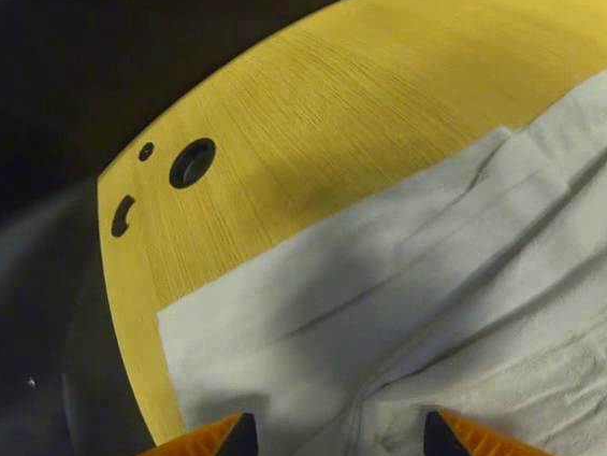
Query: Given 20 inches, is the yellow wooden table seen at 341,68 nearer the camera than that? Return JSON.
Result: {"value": true}
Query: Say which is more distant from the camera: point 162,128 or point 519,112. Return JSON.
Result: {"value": "point 162,128"}
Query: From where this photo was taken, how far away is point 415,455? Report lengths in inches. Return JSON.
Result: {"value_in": 4.8}
